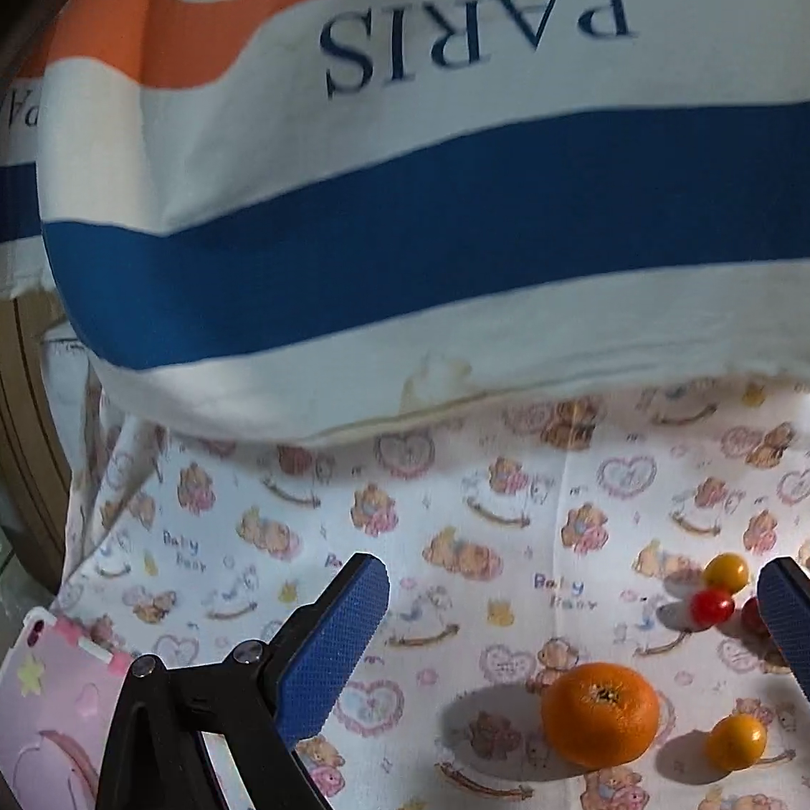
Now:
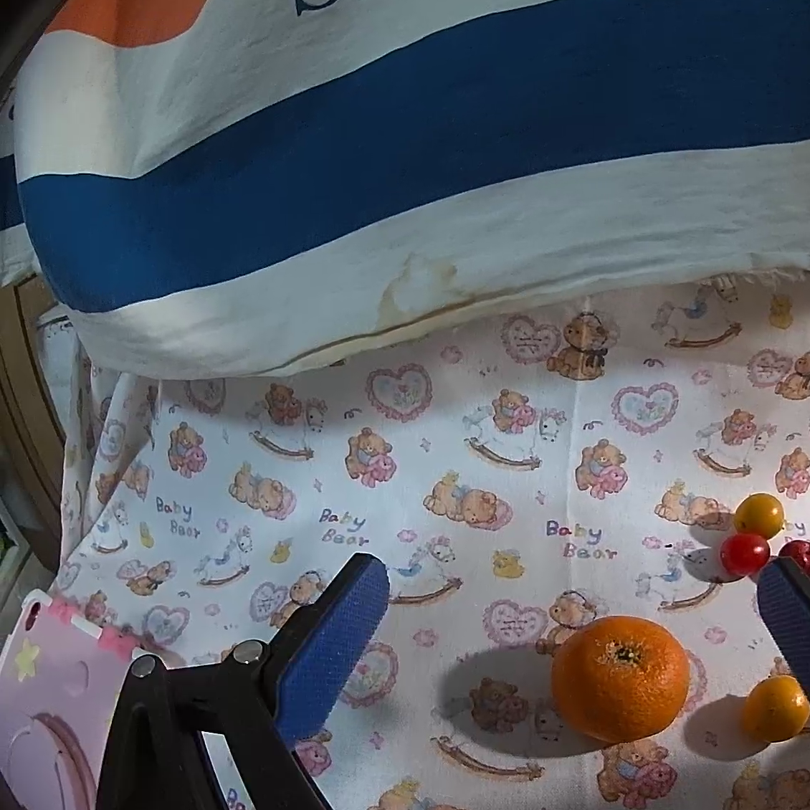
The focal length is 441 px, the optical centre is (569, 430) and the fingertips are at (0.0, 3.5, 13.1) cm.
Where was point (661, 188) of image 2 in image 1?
[649, 302]
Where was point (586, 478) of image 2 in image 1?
[571, 536]
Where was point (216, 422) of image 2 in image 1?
[227, 466]
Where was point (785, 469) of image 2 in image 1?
[753, 529]
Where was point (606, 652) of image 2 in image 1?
[589, 692]
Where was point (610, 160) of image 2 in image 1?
[604, 274]
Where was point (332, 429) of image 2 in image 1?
[339, 481]
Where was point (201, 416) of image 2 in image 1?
[211, 458]
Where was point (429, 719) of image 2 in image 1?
[433, 747]
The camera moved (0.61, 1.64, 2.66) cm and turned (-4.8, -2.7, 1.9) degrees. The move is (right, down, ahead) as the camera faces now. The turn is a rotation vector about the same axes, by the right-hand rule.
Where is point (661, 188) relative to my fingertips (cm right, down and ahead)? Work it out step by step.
Match in image 1: (649, 302)
Lens distortion: too large to triangulate
Depth ≈ 12.4 cm
Right of the camera ≈ 3.0 cm
Down from the camera ≈ -7.8 cm
Offset = (right, down, depth) - fingertips = (3.0, -7.8, 12.4) - (0.0, 3.5, 13.1) = (3.0, -11.3, -0.7) cm
Between the fingers? no
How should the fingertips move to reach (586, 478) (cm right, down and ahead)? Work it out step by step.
Match in image 1: (571, 536)
Lens distortion: too large to triangulate
Depth ≈ 25.0 cm
Right of the camera = (x - centre x) × depth / focal length = (586 - 569) × 25.0 / 441 = 1.0 cm
Down from the camera = (y - centre y) × depth / focal length = (478 - 430) × 25.0 / 441 = 2.7 cm
Offset = (right, down, depth) - fingertips = (1.0, 2.7, 25.0) - (0.0, 3.5, 13.1) = (1.0, -0.8, 11.9) cm
Between the fingers? no
